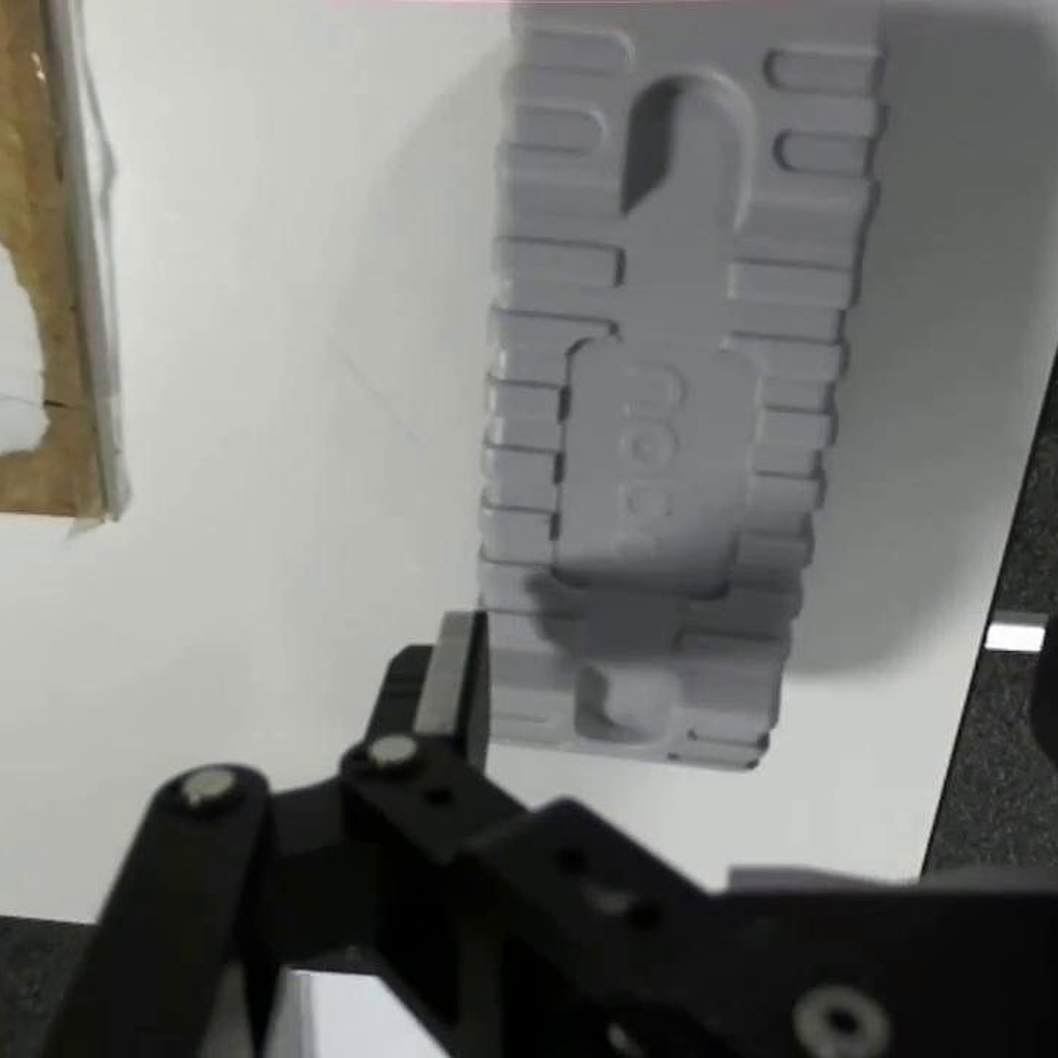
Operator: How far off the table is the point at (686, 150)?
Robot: Its height is 50 mm.
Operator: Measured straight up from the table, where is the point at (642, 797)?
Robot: It's 0 mm up.
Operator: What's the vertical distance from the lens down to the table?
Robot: It's 200 mm up.
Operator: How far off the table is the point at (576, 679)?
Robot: It's 52 mm up.
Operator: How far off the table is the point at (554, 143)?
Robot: It's 53 mm up.
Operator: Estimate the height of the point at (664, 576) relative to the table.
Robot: Its height is 56 mm.
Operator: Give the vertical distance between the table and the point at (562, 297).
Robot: Its height is 54 mm.
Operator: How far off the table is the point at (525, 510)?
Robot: It's 55 mm up.
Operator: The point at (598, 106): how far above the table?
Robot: It's 52 mm up.
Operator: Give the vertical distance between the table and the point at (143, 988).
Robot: It's 144 mm up.
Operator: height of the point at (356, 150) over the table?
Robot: It's 0 mm up.
